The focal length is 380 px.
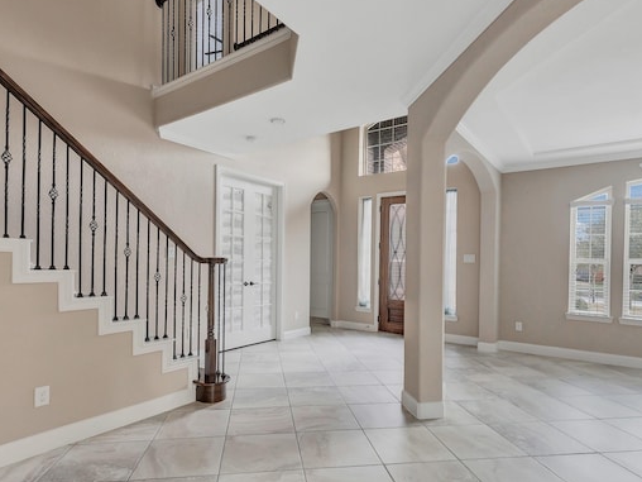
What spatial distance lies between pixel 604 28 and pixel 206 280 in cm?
423

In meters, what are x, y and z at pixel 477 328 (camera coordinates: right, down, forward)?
(2.30, 1.29, 5.43)

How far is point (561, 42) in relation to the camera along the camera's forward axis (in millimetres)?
2342

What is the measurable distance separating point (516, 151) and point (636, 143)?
4.24ft

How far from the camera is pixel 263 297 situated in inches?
219

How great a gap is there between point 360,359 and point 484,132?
3.02 meters

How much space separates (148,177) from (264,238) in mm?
1951

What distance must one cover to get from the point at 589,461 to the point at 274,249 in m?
4.38

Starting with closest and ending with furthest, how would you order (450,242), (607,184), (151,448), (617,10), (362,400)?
(617,10)
(151,448)
(362,400)
(607,184)
(450,242)

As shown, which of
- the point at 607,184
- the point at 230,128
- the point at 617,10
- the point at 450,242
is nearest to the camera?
the point at 617,10

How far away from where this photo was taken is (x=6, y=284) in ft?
7.80

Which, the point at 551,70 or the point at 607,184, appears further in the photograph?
the point at 607,184

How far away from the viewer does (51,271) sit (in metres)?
2.56

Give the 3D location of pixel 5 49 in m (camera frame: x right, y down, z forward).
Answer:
(-2.47, -1.49, 3.11)

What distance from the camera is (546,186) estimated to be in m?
5.08

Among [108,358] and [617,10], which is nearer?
[617,10]

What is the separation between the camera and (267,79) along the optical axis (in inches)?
118

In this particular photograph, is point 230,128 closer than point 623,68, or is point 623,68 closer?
point 623,68

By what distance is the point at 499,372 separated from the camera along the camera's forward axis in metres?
4.21

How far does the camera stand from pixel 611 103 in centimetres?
332

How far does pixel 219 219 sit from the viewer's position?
4.78m

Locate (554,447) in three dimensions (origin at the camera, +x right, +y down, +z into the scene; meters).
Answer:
(1.61, 1.42, 2.50)

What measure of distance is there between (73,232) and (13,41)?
5.12 feet
